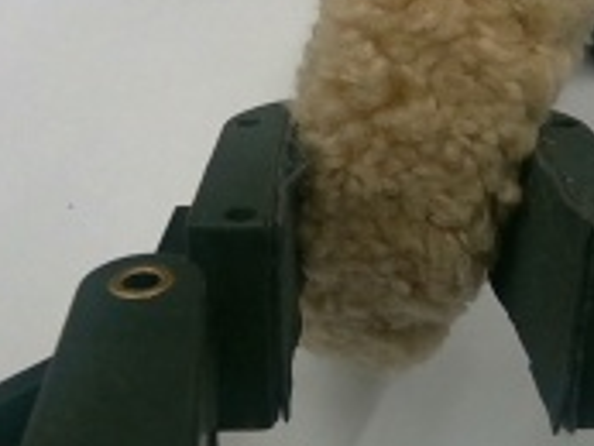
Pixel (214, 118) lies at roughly 23 cm from the camera.
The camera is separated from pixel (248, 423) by 9 cm.
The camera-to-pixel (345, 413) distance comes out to 16 cm.
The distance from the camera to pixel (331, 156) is 10 cm.
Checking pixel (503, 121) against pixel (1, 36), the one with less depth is pixel (503, 121).
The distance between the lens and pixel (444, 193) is 10 cm.
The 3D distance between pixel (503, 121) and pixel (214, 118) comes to 14 cm.
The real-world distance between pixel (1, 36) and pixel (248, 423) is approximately 22 cm.
